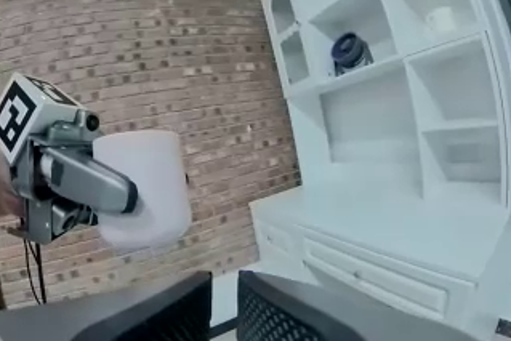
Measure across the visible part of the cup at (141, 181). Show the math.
Physical size ≈ 8.5 cm
Opposite edges: (137, 130), (147, 246)
Size in pixels = √((147 - 137)² + (246 - 130)²) = 116 px
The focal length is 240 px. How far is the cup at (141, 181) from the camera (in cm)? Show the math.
Distance from the camera = focal length × physical size / size in pixels = 240 × 8.5 / 116 = 17.6 cm
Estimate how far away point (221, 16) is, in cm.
133.2
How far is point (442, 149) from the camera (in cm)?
76.0
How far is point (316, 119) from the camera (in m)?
1.396
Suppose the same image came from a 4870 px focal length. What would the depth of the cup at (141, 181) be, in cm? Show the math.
Distance from the camera = focal length × physical size / size in pixels = 4870 × 8.5 / 116 = 356.9 cm
